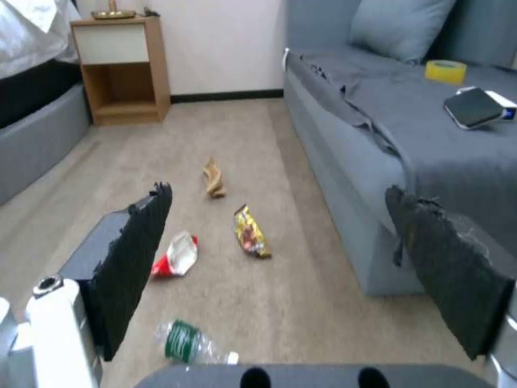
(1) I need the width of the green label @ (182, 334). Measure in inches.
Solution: 2.1
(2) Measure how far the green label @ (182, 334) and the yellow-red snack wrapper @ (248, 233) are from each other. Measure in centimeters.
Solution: 34.4
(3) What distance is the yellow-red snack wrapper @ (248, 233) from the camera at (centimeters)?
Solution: 82.9
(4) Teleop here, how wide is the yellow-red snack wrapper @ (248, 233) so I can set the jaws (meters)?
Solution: 0.072
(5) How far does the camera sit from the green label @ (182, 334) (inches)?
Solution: 20.9
